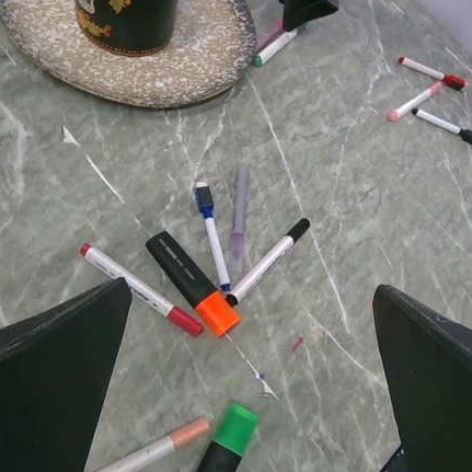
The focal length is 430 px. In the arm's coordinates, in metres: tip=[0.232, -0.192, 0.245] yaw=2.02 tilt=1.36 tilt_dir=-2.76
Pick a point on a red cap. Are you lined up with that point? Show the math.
Red cap: at (176, 315)
Spot straight below the gripper: (172, 385)
Offset right in the picture ~ -0.003 m
Offset up in the picture ~ 0.055 m
Picture right, in the arm's axes = (cos(yaw), sin(yaw)) = (cos(2.02), sin(2.02)) = (-0.434, 0.901)
Picture up, in the arm's axes = (-sin(yaw), cos(yaw)) = (-0.901, -0.434)
Move = offset right * picture right + offset up * picture up = -0.003 * (-0.434, 0.901) + 0.055 * (-0.901, -0.434) = (-0.048, -0.027) m
Target = tip + move = (0.232, -0.192) + (-0.048, -0.027) = (0.184, -0.219) m
Length of the move = sqrt((-0.048)**2 + (-0.027)**2) = 0.055 m
Lined up (within 0.02 m)? 0.055 >= 0.02, so no
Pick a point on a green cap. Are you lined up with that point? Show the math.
Green cap: at (238, 425)
Spot straight below the gripper: (172, 385)
Offset right in the picture ~ 0.054 m
Offset up in the picture ~ -0.029 m
Picture right, in the arm's axes = (cos(yaw), sin(yaw)) = (cos(2.02), sin(2.02)) = (-0.434, 0.901)
Picture up, in the arm's axes = (-sin(yaw), cos(yaw)) = (-0.901, -0.434)
Move = offset right * picture right + offset up * picture up = 0.054 * (-0.434, 0.901) + (-0.029) * (-0.901, -0.434) = (0.003, 0.061) m
Target = tip + move = (0.232, -0.192) + (0.003, 0.061) = (0.235, -0.131) m
Length of the move = sqrt(0.003**2 + 0.061**2) = 0.061 m
Lined up (within 0.02 m)? 0.061 >= 0.02, so no
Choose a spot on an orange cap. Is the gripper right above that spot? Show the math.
Orange cap: at (216, 312)
Spot straight below the gripper: (172, 385)
Offset right in the picture ~ 0.030 m
Offset up in the picture ~ 0.060 m
Picture right, in the arm's axes = (cos(yaw), sin(yaw)) = (cos(2.02), sin(2.02)) = (-0.434, 0.901)
Picture up, in the arm's axes = (-sin(yaw), cos(yaw)) = (-0.901, -0.434)
Move = offset right * picture right + offset up * picture up = 0.030 * (-0.434, 0.901) + 0.060 * (-0.901, -0.434) = (-0.067, 0.001) m
Target = tip + move = (0.232, -0.192) + (-0.067, 0.001) = (0.165, -0.191) m
Length of the move = sqrt((-0.067)**2 + 0.001**2) = 0.067 m
Lined up (within 0.02 m)? 0.067 >= 0.02, so no
